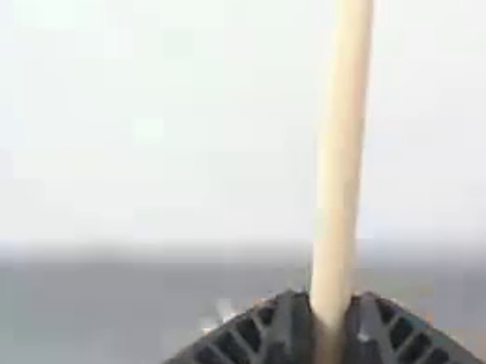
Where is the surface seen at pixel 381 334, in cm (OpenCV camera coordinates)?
(1.8, 2.0, 11.2)

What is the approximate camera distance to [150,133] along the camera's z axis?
0.58 m

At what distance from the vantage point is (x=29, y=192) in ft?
2.13

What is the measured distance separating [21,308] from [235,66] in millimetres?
211

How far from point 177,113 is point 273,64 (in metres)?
0.08

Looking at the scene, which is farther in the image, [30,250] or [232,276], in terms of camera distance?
[30,250]

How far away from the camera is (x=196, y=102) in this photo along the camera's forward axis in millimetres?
555

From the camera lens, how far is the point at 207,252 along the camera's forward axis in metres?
0.58

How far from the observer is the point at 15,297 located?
59.4 cm

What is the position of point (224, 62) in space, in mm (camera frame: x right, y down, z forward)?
(-12, -74, 530)

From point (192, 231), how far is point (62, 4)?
6.80 inches

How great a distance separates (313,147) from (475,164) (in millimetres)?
106

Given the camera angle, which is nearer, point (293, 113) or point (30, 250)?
point (293, 113)

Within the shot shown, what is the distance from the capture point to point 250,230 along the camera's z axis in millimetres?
589

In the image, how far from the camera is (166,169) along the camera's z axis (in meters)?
0.60

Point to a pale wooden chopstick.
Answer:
(340,73)

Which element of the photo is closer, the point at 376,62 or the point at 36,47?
the point at 376,62

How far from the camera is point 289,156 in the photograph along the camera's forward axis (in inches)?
22.19
